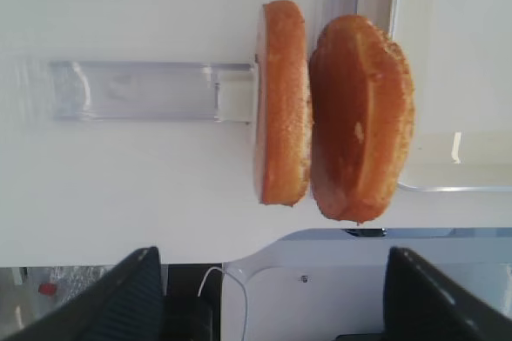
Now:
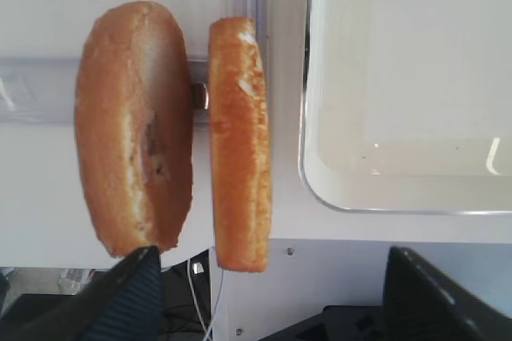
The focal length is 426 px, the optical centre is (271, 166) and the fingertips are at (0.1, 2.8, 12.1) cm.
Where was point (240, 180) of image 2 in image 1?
[392, 116]
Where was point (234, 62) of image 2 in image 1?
[373, 36]
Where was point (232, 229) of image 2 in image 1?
[380, 160]
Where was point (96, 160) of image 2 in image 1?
[283, 102]
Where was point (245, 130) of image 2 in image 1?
[395, 78]
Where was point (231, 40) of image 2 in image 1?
[363, 24]
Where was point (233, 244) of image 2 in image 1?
[376, 177]
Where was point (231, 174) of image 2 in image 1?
[384, 112]
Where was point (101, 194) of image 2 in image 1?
[283, 130]
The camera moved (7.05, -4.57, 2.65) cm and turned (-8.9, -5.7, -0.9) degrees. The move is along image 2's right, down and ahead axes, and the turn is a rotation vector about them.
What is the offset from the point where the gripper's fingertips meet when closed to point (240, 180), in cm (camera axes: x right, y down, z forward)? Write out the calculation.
Match in image 1: (392, 116)
Lens distortion: small
Without the rotation = (392, 116) rotated by (8.9, 5.7, 0.9) degrees = (445, 46)
Parallax in x = 445 − 240 = 205 px
Pixels from centre = 445 − 271 = 174 px
Depth = (focal length × move right − pixels from centre × move ahead) / parallax = (426 × 7.05 − 174 × 2.65) / 205 = (3003.3 − 461.1) / 205 = 2542.2 / 205 = 12.4 cm
Right of the camera = (x − centre x) × depth / focal length = (240 − 271) × 12.4 / 426 = -0.9 cm
Down from the camera = (y − centre y) × depth / focal length = (180 − 166) × 12.4 / 426 = 0.4 cm
From the fingertips = (right, down, depth) − fingertips = (-0.9, 0.4, 12.4) − (0.1, 2.8, 12.1) = (-1.0, -2.4, 0.3) cm
Between the fingers? no
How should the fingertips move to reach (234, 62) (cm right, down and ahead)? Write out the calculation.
Match in image 1: (373, 36)
Lens distortion: small
Without the rotation = (373, 36) rotated by (8.9, 5.7, 0.9) degrees = (430, -44)
Parallax in x = 430 − 234 = 196 px
Pixels from centre = 430 − 271 = 159 px
Depth = (focal length × move right − pixels from centre × move ahead) / parallax = (426 × 7.05 − 159 × 2.65) / 196 = (3003.3 − 421.35) / 196 = 2581.95 / 196 = 13.2 cm
Right of the camera = (x − centre x) × depth / focal length = (234 − 271) × 13.2 / 426 = -1.1 cm
Down from the camera = (y − centre y) × depth / focal length = (62 − 166) × 13.2 / 426 = -3.2 cm
From the fingertips = (right, down, depth) − fingertips = (-1.1, -3.2, 13.2) − (0.1, 2.8, 12.1) = (-1.2, -6.0, 1.1) cm
Between the fingers? no
